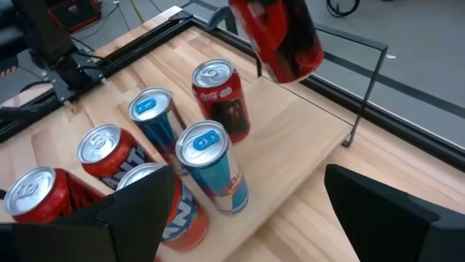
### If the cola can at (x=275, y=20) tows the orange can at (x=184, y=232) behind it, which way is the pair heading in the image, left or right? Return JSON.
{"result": "right"}

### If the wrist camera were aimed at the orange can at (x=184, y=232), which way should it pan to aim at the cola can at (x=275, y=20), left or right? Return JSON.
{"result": "right"}

